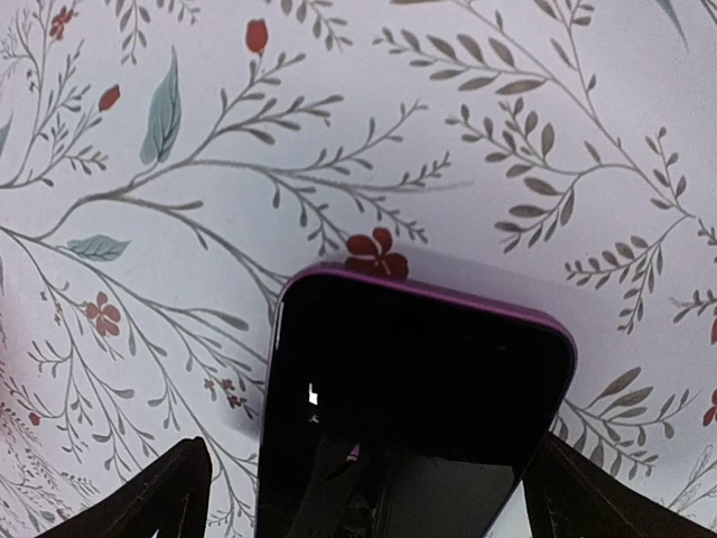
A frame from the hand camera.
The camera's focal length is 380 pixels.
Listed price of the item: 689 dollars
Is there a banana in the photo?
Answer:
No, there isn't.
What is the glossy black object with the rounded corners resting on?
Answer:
It is resting on a white surface printed with leafy branches and red flowers.
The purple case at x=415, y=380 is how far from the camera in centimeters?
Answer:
8.4 cm
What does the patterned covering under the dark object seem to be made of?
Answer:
It seems to be made of printed fabric or a similar smooth sheet.
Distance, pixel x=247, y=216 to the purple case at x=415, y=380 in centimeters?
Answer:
5.6 cm
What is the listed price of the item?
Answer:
689 dollars
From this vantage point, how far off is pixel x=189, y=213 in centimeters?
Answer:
9.3 cm
